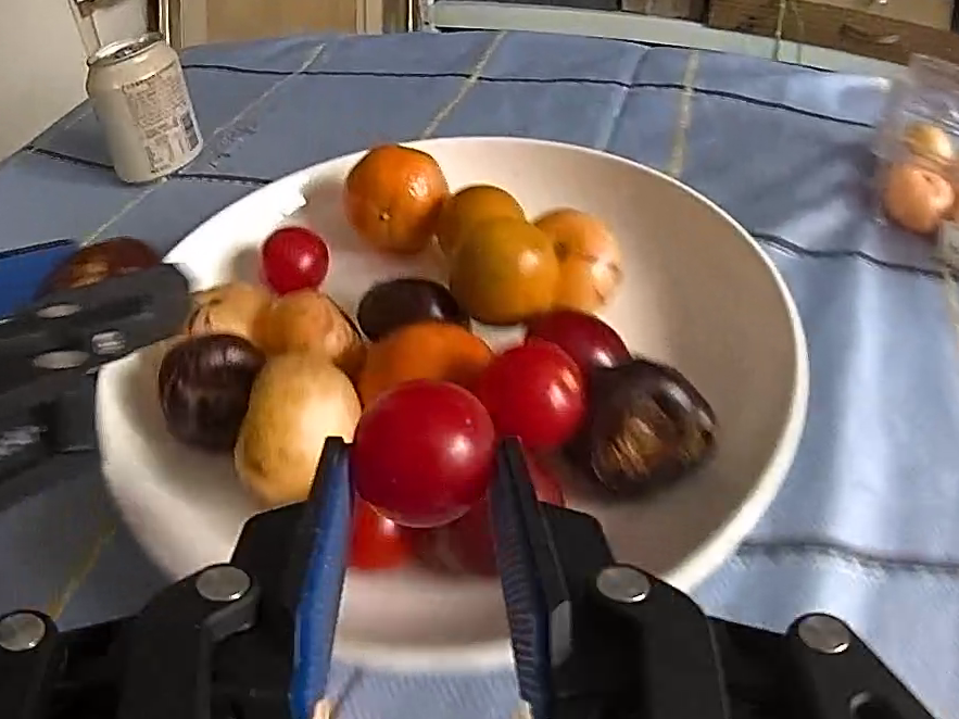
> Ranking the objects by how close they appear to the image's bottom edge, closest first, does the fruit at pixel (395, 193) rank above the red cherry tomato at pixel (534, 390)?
No
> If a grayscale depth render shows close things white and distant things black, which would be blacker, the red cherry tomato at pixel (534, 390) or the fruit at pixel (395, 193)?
The fruit
